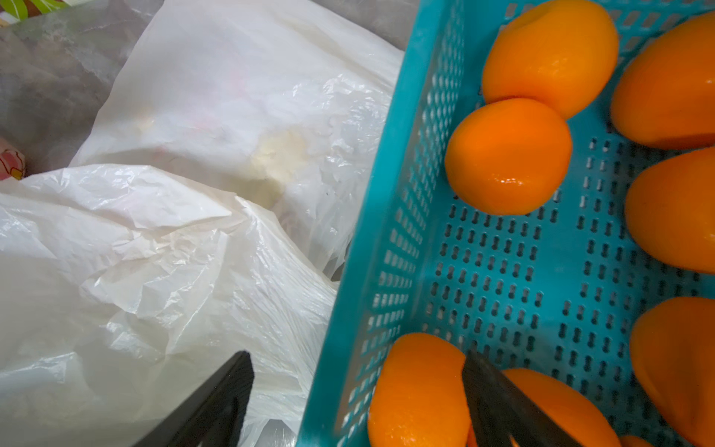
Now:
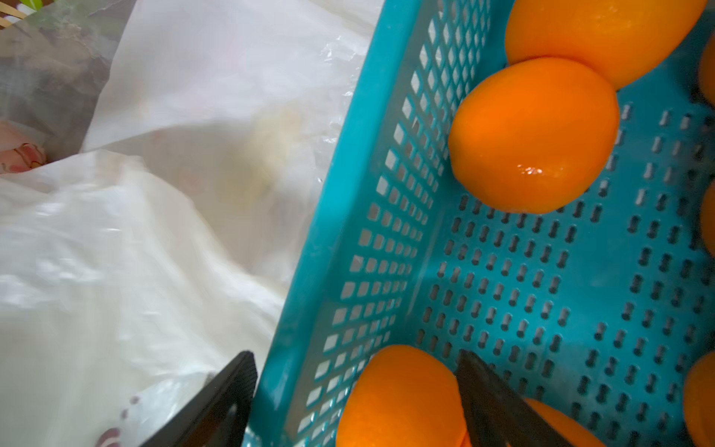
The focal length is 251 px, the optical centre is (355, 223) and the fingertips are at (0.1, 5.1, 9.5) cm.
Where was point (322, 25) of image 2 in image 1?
[324, 63]
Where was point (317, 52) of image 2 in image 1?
[320, 85]
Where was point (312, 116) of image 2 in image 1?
[316, 139]
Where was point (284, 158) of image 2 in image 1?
[290, 174]
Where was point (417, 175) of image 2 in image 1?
[422, 187]
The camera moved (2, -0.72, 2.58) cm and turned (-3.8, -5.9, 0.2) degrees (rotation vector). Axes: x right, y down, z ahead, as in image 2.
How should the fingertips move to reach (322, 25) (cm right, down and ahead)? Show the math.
Match in image 1: (324, 63)
Lens distortion: small
Corrected for the turn = (324, 63) rotated by (3.8, 5.9, -0.2) degrees = (349, 40)
Parallax in x = 349 - 322 = 27 px
Pixels from centre = 349 - 355 = -6 px
Depth = (focal length · move right - pixels from centre · move ahead) / parallax = (251 · 2 - (-6) · 2.58) / 27 = (502 - (-15.48)) / 27 = 517.48 / 27 = 19.2 cm
Right of the camera ≈ -2.5 cm
Down from the camera ≈ -14.1 cm
Offset = (right, down, depth) - fingertips = (-2.5, -14.1, 19.2) - (0.1, 5.1, 9.5) = (-2.6, -19.2, 9.7) cm
Between the fingers? no
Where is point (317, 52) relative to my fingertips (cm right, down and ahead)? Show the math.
Match in image 1: (320, 85)
Lens distortion: small
Corrected for the turn = (320, 85) rotated by (3.8, 5.9, -0.2) degrees = (345, 64)
Parallax in x = 345 - 317 = 28 px
Pixels from centre = 345 - 355 = -10 px
Depth = (focal length · move right - pixels from centre · move ahead) / parallax = (251 · 2 - (-10) · 2.58) / 28 = (502 - (-25.8)) / 28 = 527.8 / 28 = 18.8 cm
Right of the camera ≈ -2.9 cm
Down from the camera ≈ -11.9 cm
Offset = (right, down, depth) - fingertips = (-2.9, -11.9, 18.8) - (0.1, 5.1, 9.5) = (-3.0, -17.0, 9.3) cm
Between the fingers? no
